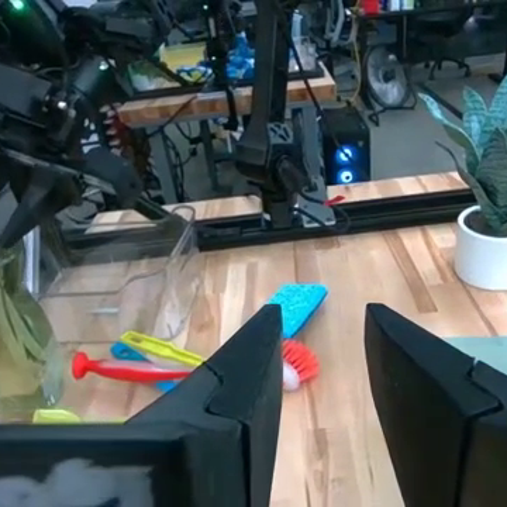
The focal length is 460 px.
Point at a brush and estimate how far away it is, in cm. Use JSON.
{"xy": [299, 359], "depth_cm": 47.4}
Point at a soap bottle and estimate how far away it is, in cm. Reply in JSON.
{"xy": [14, 349], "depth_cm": 43.3}
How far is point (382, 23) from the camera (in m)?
4.061
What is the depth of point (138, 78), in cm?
181.0
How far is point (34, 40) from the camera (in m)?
0.397
